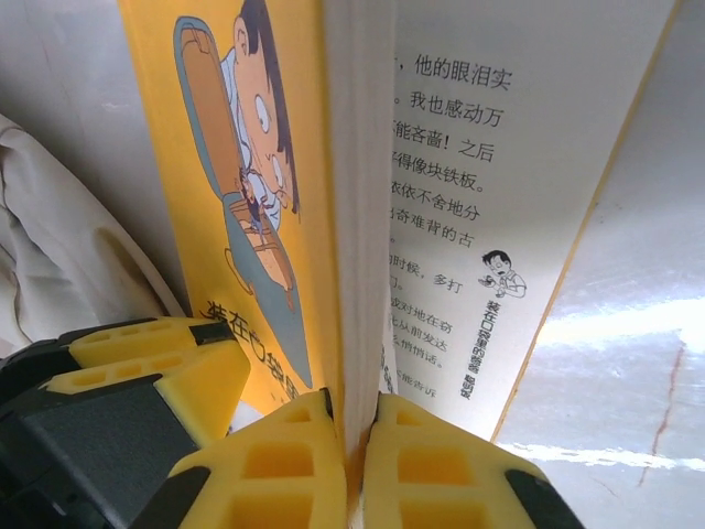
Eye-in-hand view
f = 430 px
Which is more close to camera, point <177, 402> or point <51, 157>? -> point <177, 402>
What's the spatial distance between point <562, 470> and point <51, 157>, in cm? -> about 25.7 cm
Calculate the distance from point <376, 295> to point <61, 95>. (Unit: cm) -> about 21.1 cm
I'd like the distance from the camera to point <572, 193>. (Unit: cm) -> about 9.4 cm
